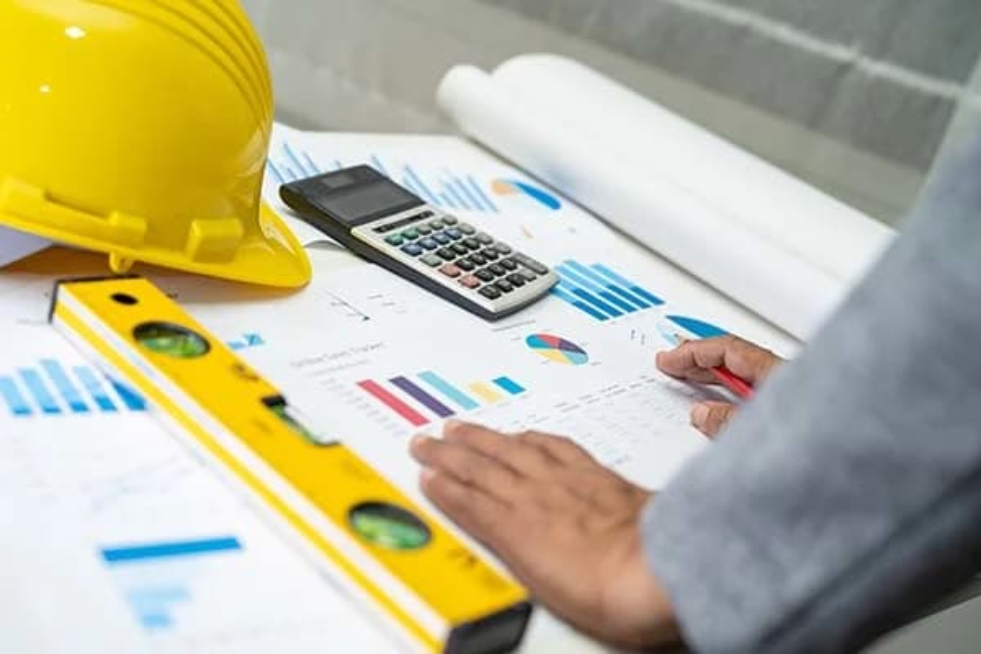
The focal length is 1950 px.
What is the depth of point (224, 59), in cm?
101.1
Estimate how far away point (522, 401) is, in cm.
102.7
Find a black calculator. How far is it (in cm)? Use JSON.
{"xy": [421, 241], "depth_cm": 114.2}
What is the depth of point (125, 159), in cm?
98.3
